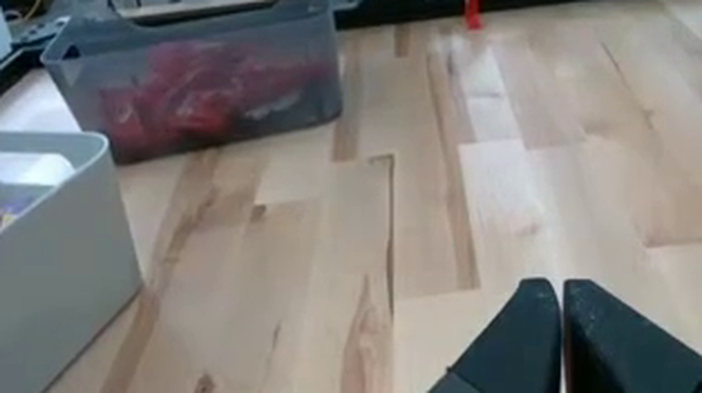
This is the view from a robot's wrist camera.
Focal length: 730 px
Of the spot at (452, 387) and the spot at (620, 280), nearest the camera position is the spot at (452, 387).
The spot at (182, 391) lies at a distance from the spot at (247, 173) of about twenty centimetres.
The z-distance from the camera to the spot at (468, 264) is thirty-seven centimetres.
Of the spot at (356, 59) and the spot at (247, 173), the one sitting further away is the spot at (356, 59).
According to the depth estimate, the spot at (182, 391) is thirty-four centimetres from the camera.
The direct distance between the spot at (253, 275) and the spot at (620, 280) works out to nineteen centimetres.
